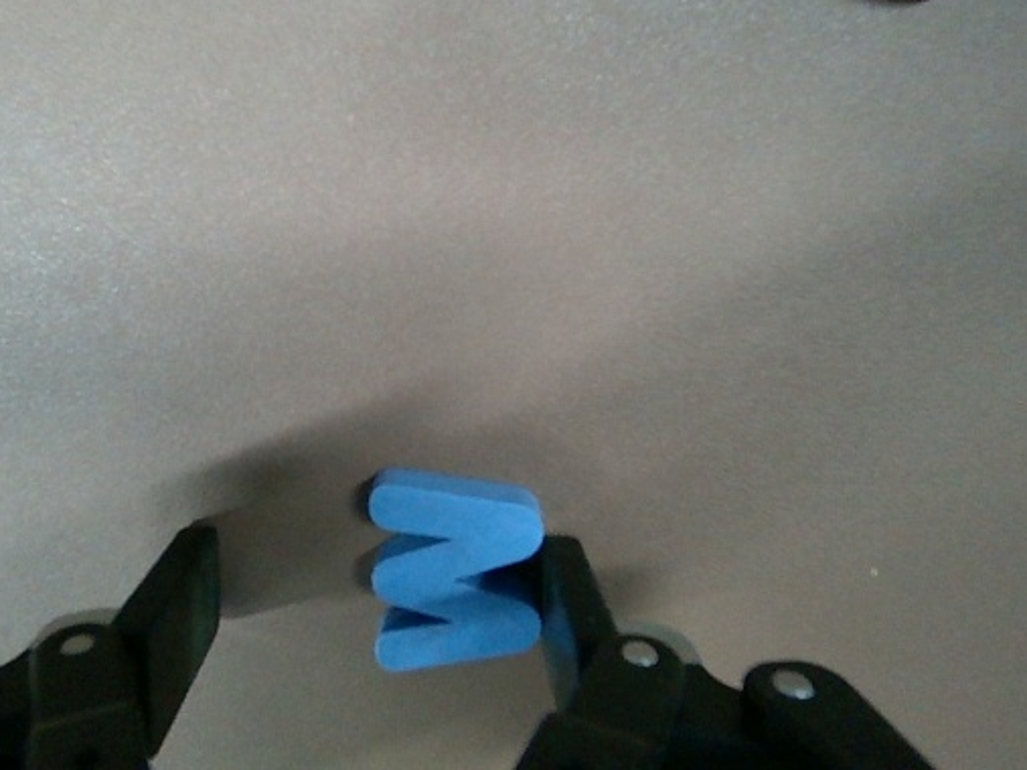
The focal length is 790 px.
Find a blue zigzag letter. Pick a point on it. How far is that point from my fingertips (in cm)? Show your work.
Where the fingertips would meet: pixel (376, 589), depth ≈ 16.4 cm
Blue zigzag letter: pixel (466, 527), depth ≈ 13.9 cm
Ahead = object depth - fingertip depth = 13.9 - 16.4 = -2.5 cm
Right of the fingertips ≈ 1.8 cm
Down from the fingertips ≈ -2.1 cm
Straight-line distance = sqrt(ahead^2 + right^2 + down^2) = sqrt((-2.5)^2 + 1.8^2 + (-2.1)^2) = 3.7 cm
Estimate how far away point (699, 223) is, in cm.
13.5
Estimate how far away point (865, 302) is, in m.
0.137
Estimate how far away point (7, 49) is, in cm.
13.2
